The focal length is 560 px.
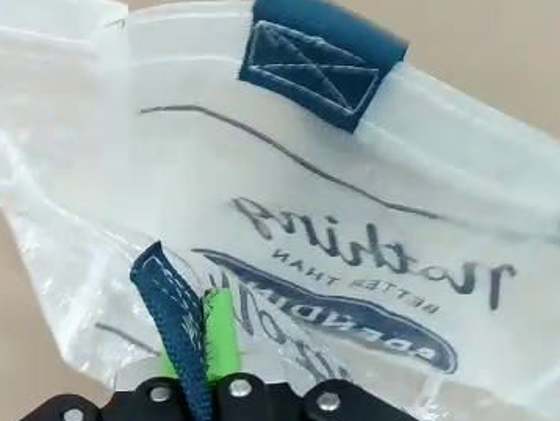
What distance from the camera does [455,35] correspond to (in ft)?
1.478

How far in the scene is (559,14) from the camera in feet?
1.596

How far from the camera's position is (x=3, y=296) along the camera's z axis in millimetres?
338

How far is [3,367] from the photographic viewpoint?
0.330 meters

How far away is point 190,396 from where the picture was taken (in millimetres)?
110

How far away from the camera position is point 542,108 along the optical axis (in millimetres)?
457

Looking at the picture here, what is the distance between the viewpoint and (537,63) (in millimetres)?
466

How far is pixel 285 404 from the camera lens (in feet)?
0.362
